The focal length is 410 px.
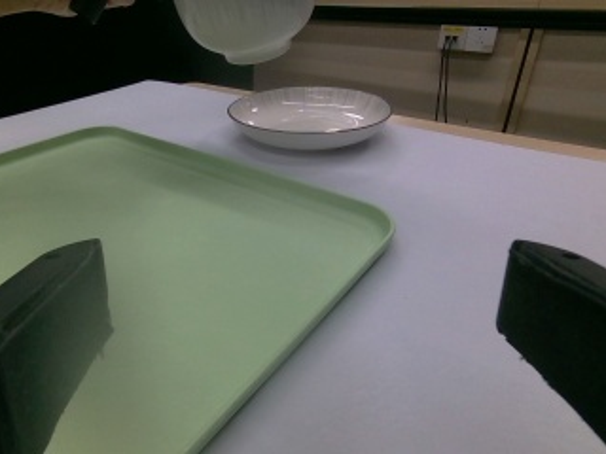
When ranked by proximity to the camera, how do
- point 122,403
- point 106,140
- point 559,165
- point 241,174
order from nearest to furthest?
point 122,403 → point 241,174 → point 559,165 → point 106,140

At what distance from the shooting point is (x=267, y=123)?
0.49 meters

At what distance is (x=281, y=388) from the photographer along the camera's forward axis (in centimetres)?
18.9

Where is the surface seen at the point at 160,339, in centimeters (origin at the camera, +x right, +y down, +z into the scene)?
(-7.4, 5.8, 20.7)

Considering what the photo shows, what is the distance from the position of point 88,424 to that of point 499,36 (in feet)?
5.17

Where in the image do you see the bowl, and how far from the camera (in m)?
(245, 23), 0.304 m

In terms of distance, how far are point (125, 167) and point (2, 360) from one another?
1.191 ft

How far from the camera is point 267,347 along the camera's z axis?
206 millimetres

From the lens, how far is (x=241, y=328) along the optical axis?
216 millimetres

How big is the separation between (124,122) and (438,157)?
37.7cm

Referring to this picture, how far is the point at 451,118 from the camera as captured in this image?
61.38 inches

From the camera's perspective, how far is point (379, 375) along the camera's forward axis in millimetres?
197

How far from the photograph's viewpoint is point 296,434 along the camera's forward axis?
17.1 cm

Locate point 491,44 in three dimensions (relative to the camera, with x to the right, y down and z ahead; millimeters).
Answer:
(611, -598, 1396)

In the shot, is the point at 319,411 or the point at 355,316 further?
the point at 355,316

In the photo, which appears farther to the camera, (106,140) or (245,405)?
(106,140)

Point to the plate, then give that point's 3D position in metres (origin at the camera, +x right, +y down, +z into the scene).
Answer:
[307,116], at (0.005, -0.137, 0.511)

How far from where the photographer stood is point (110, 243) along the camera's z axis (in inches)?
10.92

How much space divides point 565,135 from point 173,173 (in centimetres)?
144.8
